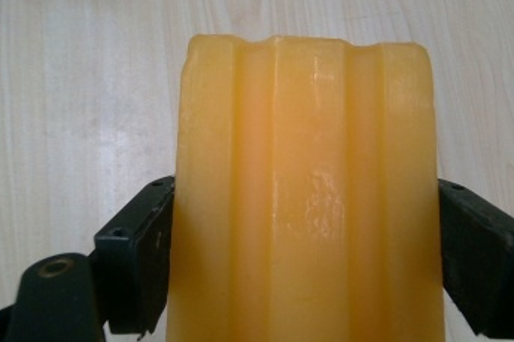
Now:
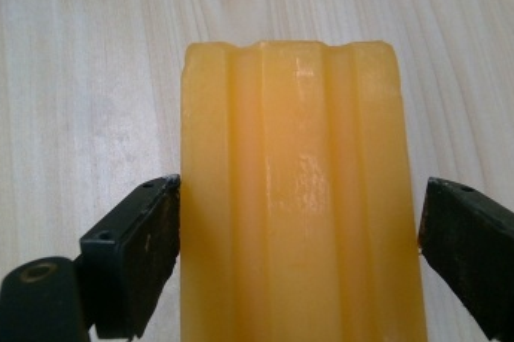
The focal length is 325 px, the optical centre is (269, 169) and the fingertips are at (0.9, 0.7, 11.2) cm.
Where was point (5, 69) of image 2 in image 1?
[43, 69]
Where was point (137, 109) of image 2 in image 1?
[155, 109]
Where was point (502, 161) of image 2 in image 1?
[461, 170]
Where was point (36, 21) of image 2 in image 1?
[71, 28]
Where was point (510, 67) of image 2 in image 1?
[473, 91]
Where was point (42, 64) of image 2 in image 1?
[75, 66]
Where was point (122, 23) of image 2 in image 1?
[146, 34]
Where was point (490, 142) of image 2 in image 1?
[452, 153]
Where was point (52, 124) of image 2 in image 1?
[82, 118]
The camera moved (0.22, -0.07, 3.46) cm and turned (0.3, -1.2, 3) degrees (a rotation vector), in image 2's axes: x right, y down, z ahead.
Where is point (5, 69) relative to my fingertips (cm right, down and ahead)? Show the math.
In image 1: (43, 69)
Lens distortion: small
With the camera's turn undone = (43, 69) rotated by (-0.3, 1.2, -3) degrees = (49, 84)
Parallax in x = 49 - 5 = 44 px
Pixels from centre = 49 - 269 = -220 px
Depth = (focal length * move right - pixels from centre * move ahead) / parallax = (325 * 0.22 - (-220) * 3.46) / 44 = (71.5 - (-761.2)) / 44 = 832.7 / 44 = 18.9 cm
Right of the camera: about -15.5 cm
Down from the camera: about -5.9 cm
Offset = (right, down, depth) - fingertips = (-15.5, -5.9, 18.9) - (0.9, 0.7, 11.2) = (-16.4, -6.6, 7.7) cm
Would closing now pinch that exact spot? no
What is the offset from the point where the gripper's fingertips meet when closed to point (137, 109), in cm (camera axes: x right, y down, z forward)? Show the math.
In image 1: (155, 109)
Lens distortion: small
With the camera's turn undone = (155, 109) rotated by (-0.3, 1.2, -3) degrees = (160, 117)
Parallax in x = 160 - 137 = 23 px
Pixels from centre = 160 - 269 = -109 px
Depth = (focal length * move right - pixels from centre * move ahead) / parallax = (325 * 0.22 - (-109) * 3.46) / 23 = (71.5 - (-377.14)) / 23 = 448.64 / 23 = 19.5 cm
Right of the camera = (x - centre x) * depth / focal length = (137 - 269) * 19.5 / 325 = -7.9 cm
Down from the camera = (y - centre y) * depth / focal length = (109 - 169) * 19.5 / 325 = -3.6 cm
Offset = (right, down, depth) - fingertips = (-7.9, -3.6, 19.5) - (0.9, 0.7, 11.2) = (-8.8, -4.3, 8.3) cm
Would closing now pinch that exact spot? no
